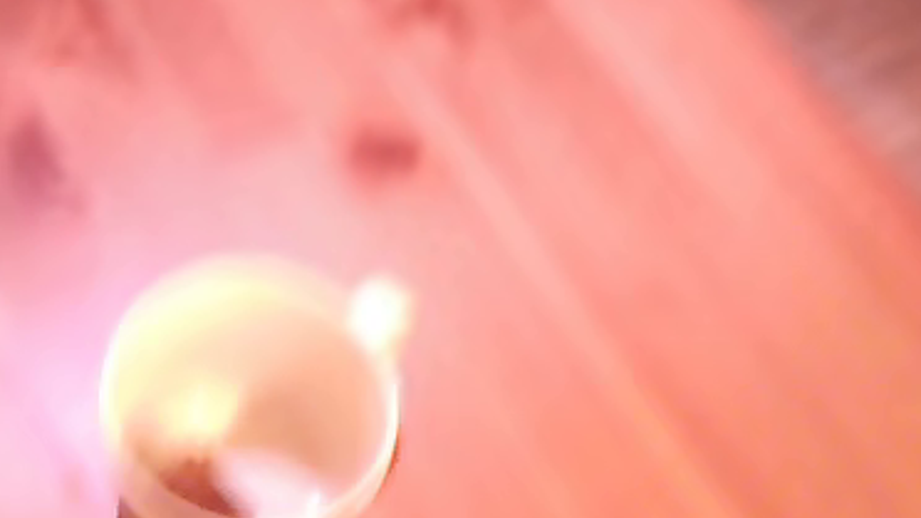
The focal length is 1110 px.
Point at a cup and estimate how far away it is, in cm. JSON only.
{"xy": [248, 400], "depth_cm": 35.3}
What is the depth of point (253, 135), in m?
0.438
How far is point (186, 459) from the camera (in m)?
0.356
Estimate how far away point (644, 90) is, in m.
0.480
